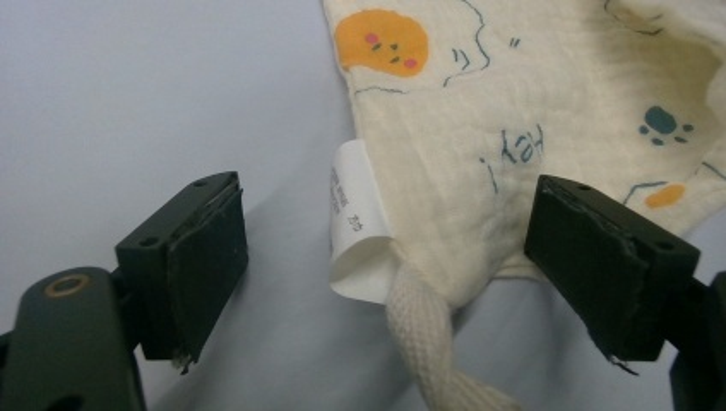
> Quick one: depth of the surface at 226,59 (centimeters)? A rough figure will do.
approx. 13 cm
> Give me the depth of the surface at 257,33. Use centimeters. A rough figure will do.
approx. 14 cm
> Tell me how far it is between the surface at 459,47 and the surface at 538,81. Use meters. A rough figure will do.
approx. 0.03 m
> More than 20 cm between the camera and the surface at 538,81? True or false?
false
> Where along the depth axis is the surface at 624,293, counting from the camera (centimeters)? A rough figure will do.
approx. 6 cm
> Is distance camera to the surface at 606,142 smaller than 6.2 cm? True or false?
false
